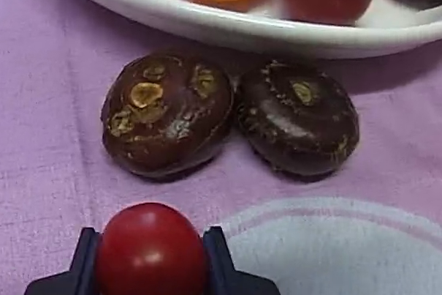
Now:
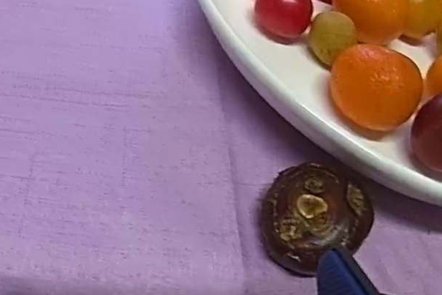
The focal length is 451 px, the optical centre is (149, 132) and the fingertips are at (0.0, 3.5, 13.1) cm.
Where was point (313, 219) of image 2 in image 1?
[147, 108]
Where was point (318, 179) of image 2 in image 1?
[160, 66]
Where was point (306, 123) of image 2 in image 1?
[149, 13]
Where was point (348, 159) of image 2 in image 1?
[207, 37]
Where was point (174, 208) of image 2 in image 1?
[11, 132]
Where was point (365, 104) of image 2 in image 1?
out of view
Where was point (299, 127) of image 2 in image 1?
[143, 19]
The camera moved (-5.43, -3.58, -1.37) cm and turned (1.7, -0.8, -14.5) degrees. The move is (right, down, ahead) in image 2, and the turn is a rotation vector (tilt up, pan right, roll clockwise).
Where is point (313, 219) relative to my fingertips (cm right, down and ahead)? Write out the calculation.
In image 1: (147, 108)
Lens distortion: significant, but it mostly cancels in the depth
Corrected for the turn = (147, 108) rotated by (-1.7, 0.8, 14.5) degrees = (158, 122)
Parallax in x = 158 − 313 = -155 px
Pixels from centre = 158 − 149 = 9 px
Depth = (focal length × move right − pixels from centre × move ahead) ÷ parallax = (451 × (-5.43) − 9 × (-1.37)) ÷ (-155) = (-2448.93 − (-12.33)) ÷ (-155) = -2436.6 ÷ (-155) = 15.7 cm
Right of the camera ≈ 6.1 cm
Down from the camera ≈ 3.2 cm
From the fingertips = (right, down, depth) − fingertips = (6.1, 3.2, 15.7) − (0.0, 3.5, 13.1) = (6.1, -0.3, 2.6) cm
Between the fingers? no
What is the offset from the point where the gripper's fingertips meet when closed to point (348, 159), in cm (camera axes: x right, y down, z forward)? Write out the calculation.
In image 1: (207, 37)
Lens distortion: too large to triangulate
Estimated depth ≈ 16.1 cm
Right of the camera ≈ 7.6 cm
Down from the camera ≈ 1.1 cm
From the fingertips = (right, down, depth) − fingertips = (7.6, 1.1, 16.1) − (0.0, 3.5, 13.1) = (7.6, -2.4, 3.0) cm
Between the fingers? no
